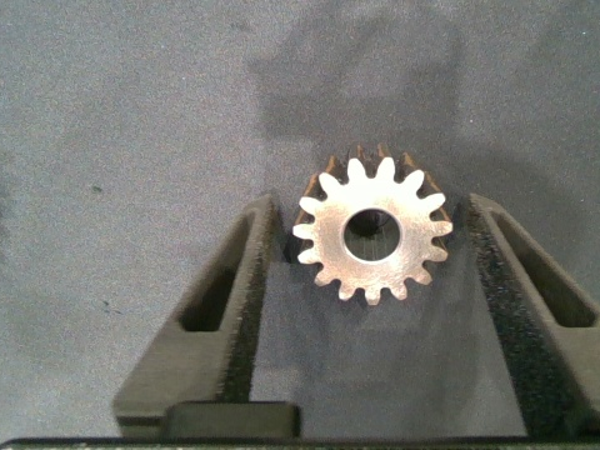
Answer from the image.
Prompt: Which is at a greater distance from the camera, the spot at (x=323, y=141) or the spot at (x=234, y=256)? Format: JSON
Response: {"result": "spot at (x=323, y=141)"}

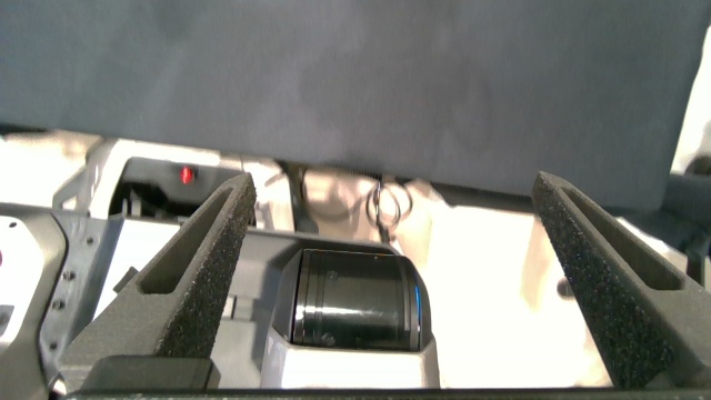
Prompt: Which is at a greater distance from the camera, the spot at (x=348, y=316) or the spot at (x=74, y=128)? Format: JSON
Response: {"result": "spot at (x=74, y=128)"}

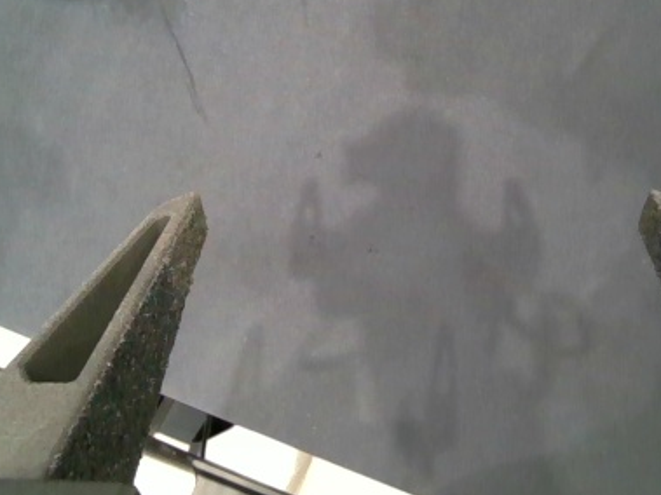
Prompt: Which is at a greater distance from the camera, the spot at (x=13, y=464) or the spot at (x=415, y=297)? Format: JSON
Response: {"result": "spot at (x=415, y=297)"}

